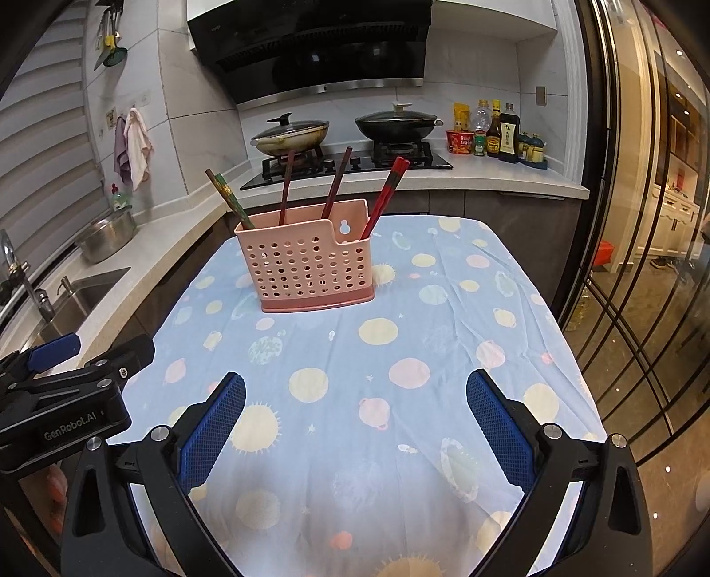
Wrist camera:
**Quick check: width of the pink perforated utensil holder?**
17.7 centimeters

**In this image, which is closer: the pink perforated utensil holder or the blue planet-print cloth?**
The blue planet-print cloth

